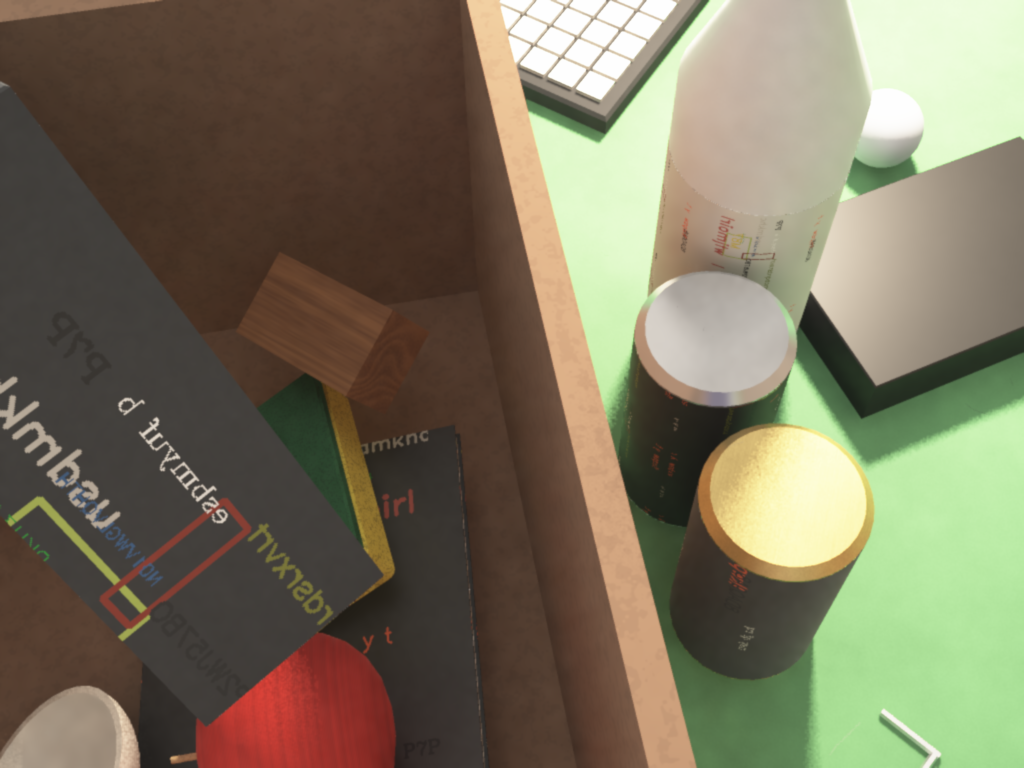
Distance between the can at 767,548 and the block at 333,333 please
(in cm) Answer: 20.4 centimetres
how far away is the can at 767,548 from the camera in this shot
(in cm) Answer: 45.7 centimetres
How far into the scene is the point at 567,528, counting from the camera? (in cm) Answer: 41.8 centimetres
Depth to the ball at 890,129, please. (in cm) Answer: 67.5 centimetres
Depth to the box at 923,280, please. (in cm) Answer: 63.0 centimetres
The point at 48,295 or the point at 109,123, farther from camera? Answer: the point at 109,123
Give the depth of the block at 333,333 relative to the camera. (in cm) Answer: 53.4 centimetres
